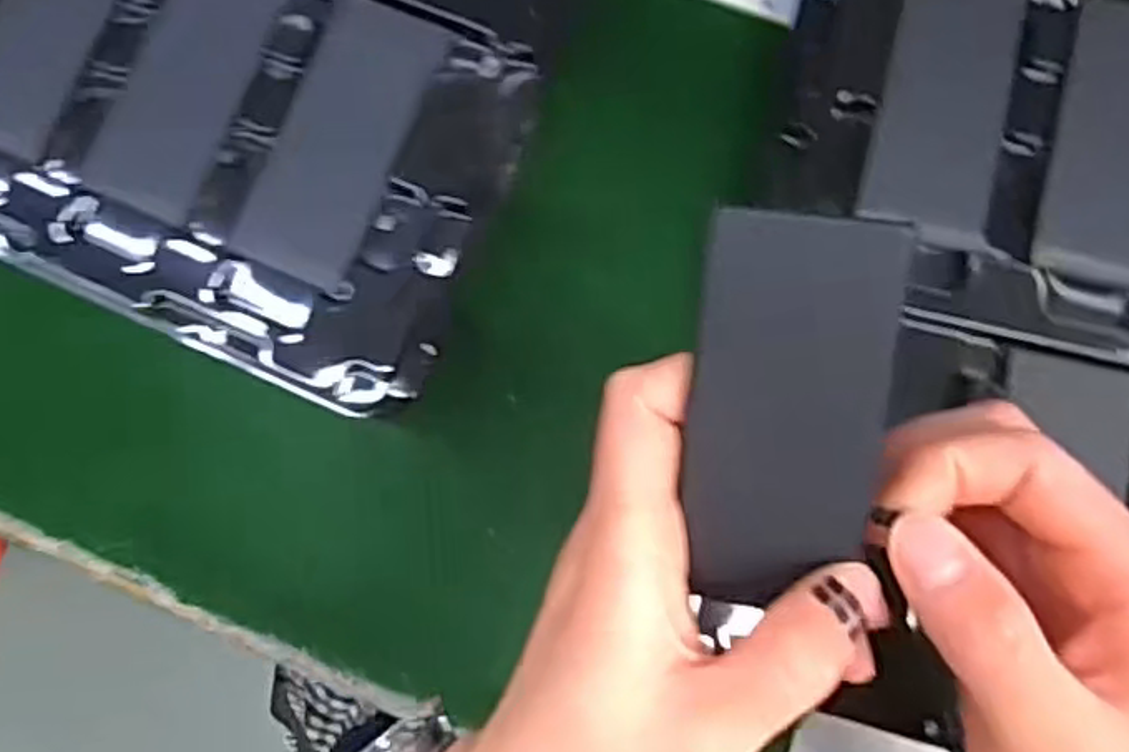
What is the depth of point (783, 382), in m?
0.227
